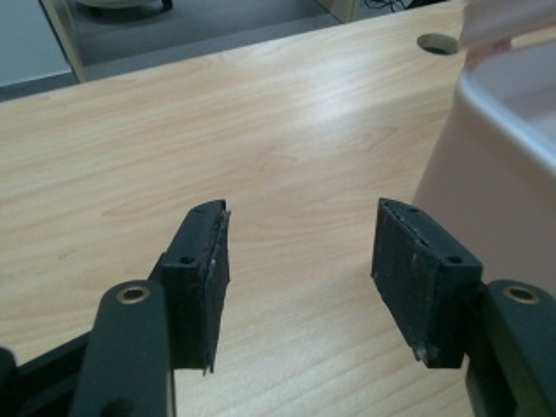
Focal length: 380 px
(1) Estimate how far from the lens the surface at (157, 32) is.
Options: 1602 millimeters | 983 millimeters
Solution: 1602 millimeters
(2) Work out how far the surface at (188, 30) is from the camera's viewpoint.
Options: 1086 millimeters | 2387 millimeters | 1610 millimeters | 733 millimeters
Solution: 1610 millimeters
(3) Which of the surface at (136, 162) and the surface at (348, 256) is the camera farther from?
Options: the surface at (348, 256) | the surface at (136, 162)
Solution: the surface at (136, 162)
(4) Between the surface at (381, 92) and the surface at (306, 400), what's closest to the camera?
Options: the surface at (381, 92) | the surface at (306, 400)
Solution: the surface at (306, 400)
